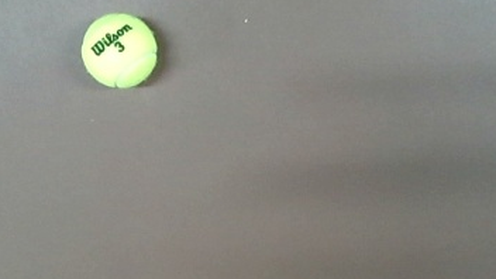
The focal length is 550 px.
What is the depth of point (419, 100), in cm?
55.2
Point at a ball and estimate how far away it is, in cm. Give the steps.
Position in the image: (117, 42)
Endpoints: (82, 51), (157, 51)
Span in the image = 157 − 82 = 75 px
Physical span ≈ 6.7 cm
Depth = focal length × physical span ÷ span in the image = 550 × 6.7 ÷ 75 = 49.1 cm
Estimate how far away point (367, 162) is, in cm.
56.5
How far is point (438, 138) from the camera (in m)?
0.560
